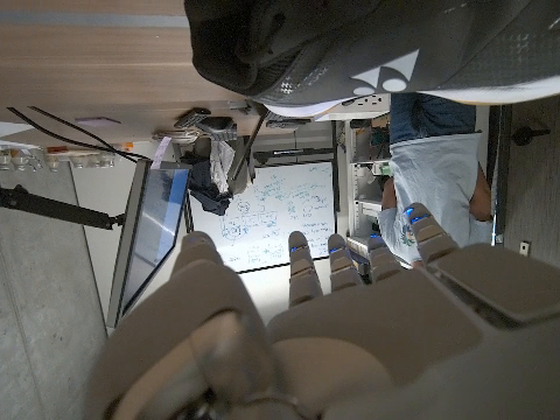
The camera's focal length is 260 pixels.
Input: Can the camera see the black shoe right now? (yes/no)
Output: yes
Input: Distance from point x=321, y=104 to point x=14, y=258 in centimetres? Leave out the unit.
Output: 189
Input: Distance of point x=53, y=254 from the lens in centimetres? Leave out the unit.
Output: 171
